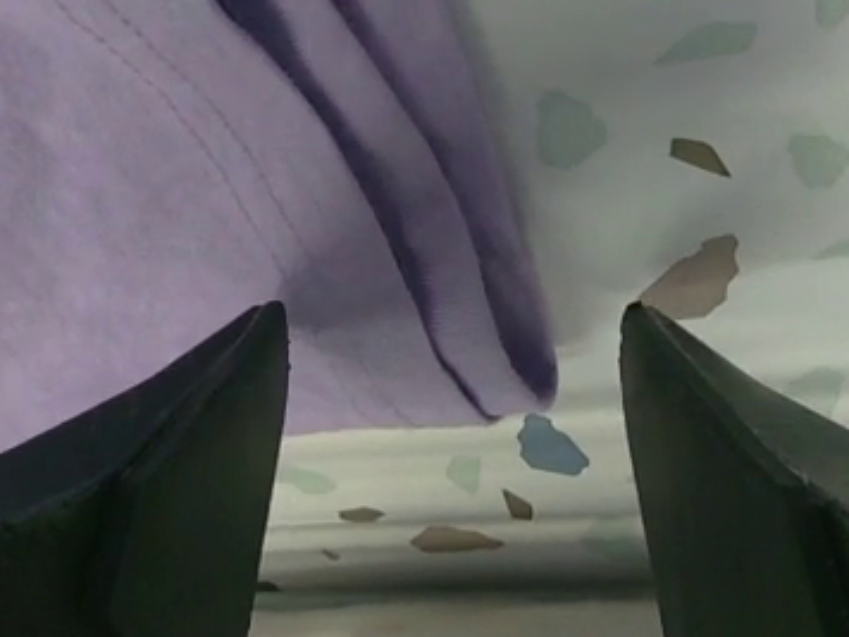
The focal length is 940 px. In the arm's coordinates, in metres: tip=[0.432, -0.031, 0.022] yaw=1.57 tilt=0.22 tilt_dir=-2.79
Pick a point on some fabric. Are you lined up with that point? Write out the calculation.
Fabric: pixel (46, 94)
Going straight down, the gripper lands at: (451, 318)
Error right in the picture ≈ -0.058 m
Error up in the picture ≈ 0.037 m
Picture right, in the arm's axes = (cos(yaw), sin(yaw)) = (cos(1.57), sin(1.57)) = (0.001, 1.000)
Picture up, in the arm's axes = (-sin(yaw), cos(yaw)) = (-1.000, 0.001)
Move = error right * picture right + error up * picture up = -0.058 * (0.001, 1.000) + 0.037 * (-1.000, 0.001) = (-0.037, -0.058) m
Goal = tip + move = (0.432, -0.031) + (-0.037, -0.058) = (0.395, -0.089) m
Length of the move = sqrt((-0.037)^2 + (-0.058)^2) = 0.069 m
Lined up (within 0.02 m)? 0.069 >= 0.02, so no
